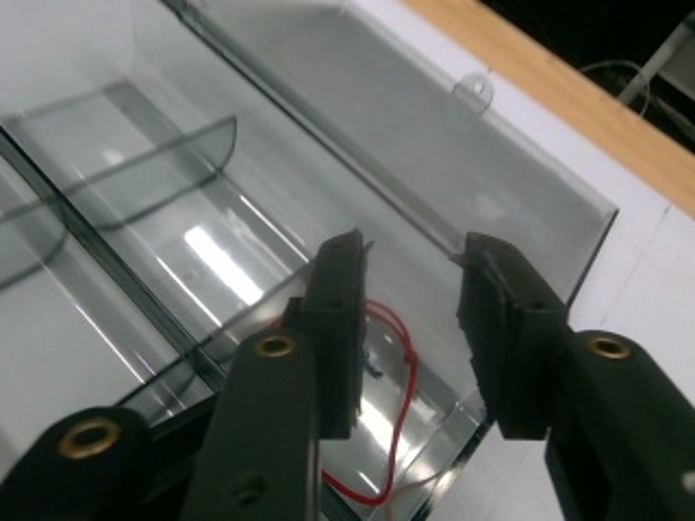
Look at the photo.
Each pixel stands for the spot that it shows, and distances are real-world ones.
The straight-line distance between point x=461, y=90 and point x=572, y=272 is 114 millimetres.
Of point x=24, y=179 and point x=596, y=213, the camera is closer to point x=24, y=179.
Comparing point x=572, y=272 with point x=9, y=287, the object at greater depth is point x=572, y=272.
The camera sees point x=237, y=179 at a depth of 178 millimetres.
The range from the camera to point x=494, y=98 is 249 millimetres.
